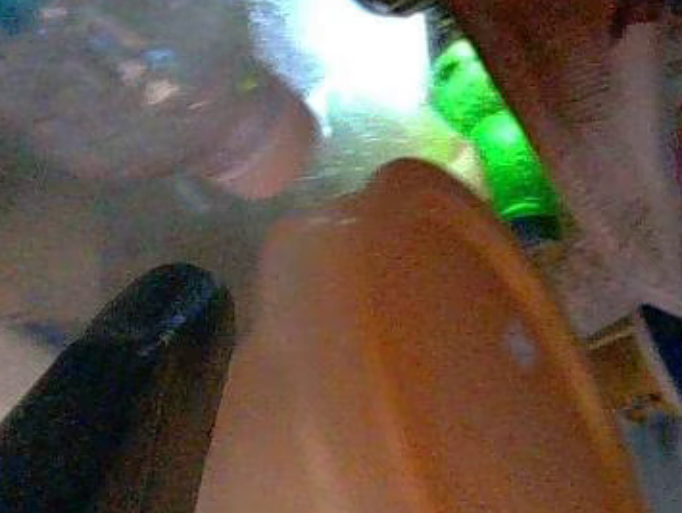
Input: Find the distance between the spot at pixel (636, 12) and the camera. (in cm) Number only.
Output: 31.5
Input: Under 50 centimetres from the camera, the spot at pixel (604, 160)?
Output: yes
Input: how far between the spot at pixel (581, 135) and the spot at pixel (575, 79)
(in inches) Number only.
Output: 0.9
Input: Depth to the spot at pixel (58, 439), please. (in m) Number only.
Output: 0.067
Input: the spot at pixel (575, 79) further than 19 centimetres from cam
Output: yes
